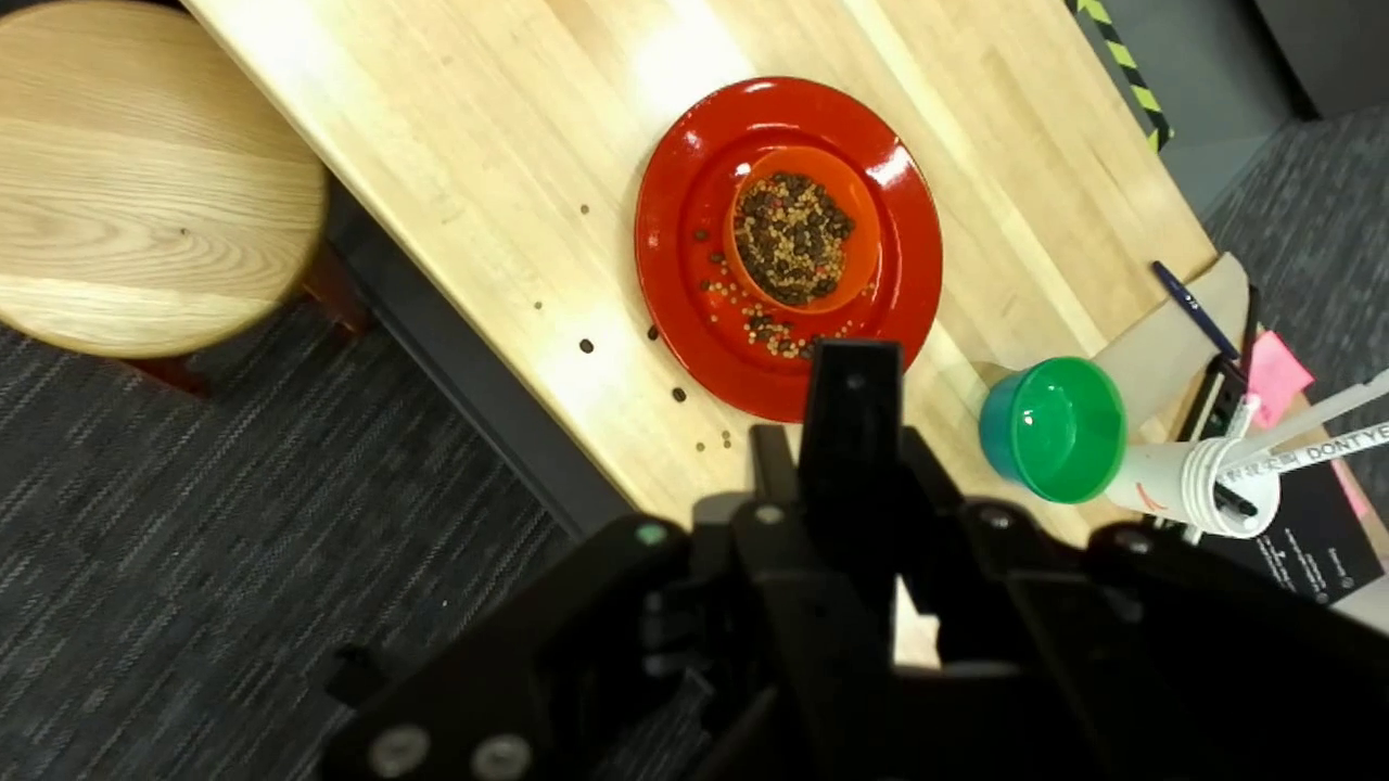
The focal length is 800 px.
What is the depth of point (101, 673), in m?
1.30
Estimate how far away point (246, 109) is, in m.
0.78
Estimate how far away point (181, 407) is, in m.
1.36
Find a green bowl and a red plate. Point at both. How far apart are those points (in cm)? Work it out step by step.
Green bowl: at (1069, 430), depth ≈ 69.1 cm
Red plate: at (677, 315), depth ≈ 56.6 cm
Offset across the image ≈ 34.8 cm
Depth offset = 69.1 − 56.6 = 12.5 cm
Straight-line distance = √(offset across the image² + depth offset²) = √(34.8² + 12.5²) = 37.0 cm
